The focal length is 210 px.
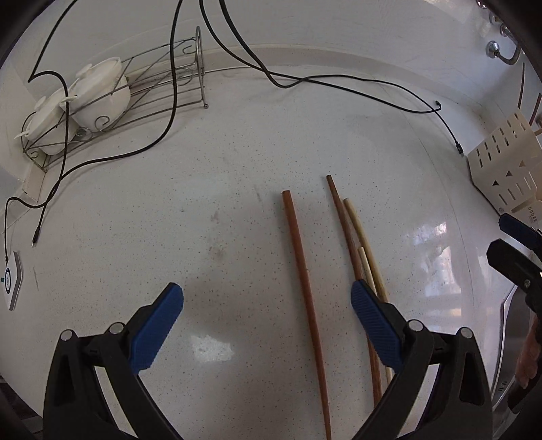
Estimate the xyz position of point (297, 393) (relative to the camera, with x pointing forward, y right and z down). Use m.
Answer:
(0.134, 0.025, 0.141)

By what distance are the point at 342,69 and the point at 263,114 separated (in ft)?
0.665

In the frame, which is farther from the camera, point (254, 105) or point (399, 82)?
point (399, 82)

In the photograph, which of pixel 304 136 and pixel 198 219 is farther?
pixel 304 136

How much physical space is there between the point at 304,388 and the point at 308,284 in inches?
3.69

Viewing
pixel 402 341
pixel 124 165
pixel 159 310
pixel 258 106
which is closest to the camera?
pixel 402 341

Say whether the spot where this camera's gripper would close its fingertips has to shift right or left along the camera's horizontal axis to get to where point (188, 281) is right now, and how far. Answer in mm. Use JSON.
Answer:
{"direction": "left", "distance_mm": 66}

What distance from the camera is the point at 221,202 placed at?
0.182 m

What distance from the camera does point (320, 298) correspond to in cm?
16.1

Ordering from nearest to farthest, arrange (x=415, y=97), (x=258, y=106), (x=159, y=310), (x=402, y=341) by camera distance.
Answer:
(x=402, y=341) < (x=159, y=310) < (x=258, y=106) < (x=415, y=97)

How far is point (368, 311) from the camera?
0.087 metres

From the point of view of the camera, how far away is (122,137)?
0.203 meters

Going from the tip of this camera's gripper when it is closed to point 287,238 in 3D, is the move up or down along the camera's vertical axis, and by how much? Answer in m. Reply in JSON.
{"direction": "up", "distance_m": 0.025}

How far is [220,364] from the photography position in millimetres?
140

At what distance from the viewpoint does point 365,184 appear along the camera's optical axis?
19.7cm

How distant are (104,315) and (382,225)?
28.8 cm

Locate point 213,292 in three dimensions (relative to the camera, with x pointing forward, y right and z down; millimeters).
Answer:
(158, -44, 53)

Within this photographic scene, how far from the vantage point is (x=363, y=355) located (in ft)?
0.477

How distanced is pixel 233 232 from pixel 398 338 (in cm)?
14.4

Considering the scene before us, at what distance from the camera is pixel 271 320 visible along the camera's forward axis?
15.4cm

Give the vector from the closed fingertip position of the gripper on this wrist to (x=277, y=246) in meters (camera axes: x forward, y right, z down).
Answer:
(0.042, 0.008, -0.019)

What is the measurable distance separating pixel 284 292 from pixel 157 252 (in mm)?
115

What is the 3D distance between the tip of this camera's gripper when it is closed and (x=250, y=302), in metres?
0.039

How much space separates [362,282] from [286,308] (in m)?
0.076

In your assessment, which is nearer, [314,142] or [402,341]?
[402,341]

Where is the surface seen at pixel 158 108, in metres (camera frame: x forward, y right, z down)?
(0.219, -0.147, -0.160)

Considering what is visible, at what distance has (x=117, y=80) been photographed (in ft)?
0.505
